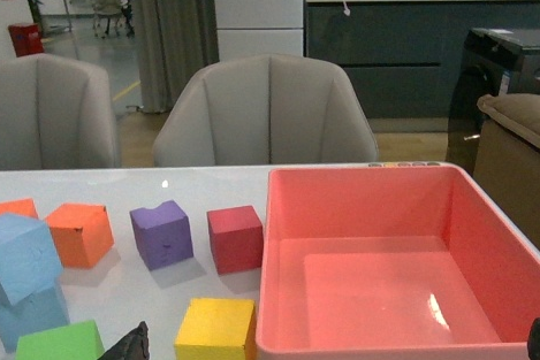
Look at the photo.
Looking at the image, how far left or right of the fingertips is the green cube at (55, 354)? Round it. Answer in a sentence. In the left-right direction, the green cube at (55, 354) is displaced from the claw by 19cm to the left.
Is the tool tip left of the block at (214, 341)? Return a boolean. False
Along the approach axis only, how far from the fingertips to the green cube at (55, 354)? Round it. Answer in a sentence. Ignoring sideways offset, the green cube at (55, 354) is ahead of the fingertips along the approach axis by 19cm.
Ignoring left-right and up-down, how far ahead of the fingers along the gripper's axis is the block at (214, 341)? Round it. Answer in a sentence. Along the tool axis, the block at (214, 341) sits beyond the tool tip by 21cm.
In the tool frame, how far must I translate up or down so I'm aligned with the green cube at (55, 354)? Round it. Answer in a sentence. The up/down move of the end effector in its own frame that lines it up with the green cube at (55, 354) is 20cm down.
